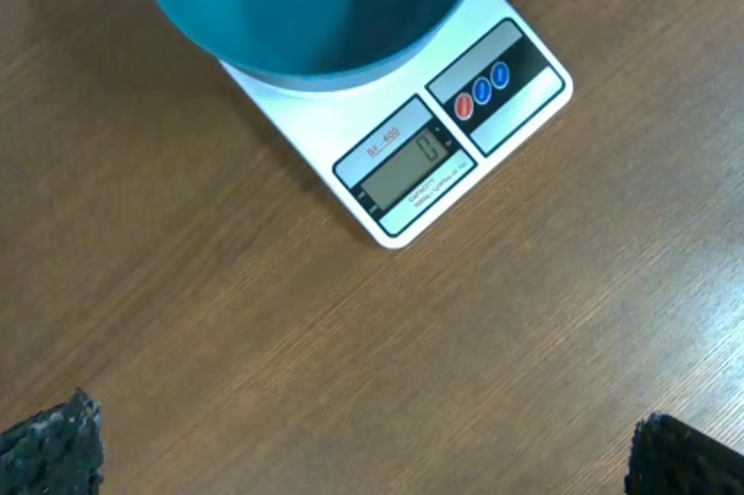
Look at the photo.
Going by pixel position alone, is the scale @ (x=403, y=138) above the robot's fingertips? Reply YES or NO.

YES

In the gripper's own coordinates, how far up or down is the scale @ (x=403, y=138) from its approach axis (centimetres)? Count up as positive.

-2.4

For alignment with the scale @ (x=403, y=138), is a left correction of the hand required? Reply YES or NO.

NO

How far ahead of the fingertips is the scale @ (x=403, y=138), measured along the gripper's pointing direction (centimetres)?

25.6

